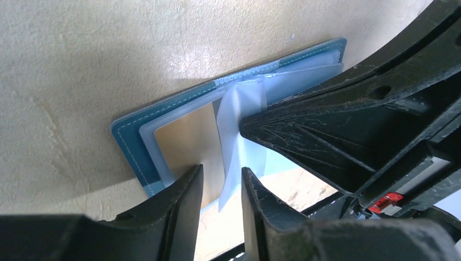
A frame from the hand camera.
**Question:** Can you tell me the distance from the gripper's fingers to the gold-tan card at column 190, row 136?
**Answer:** 0.03m.

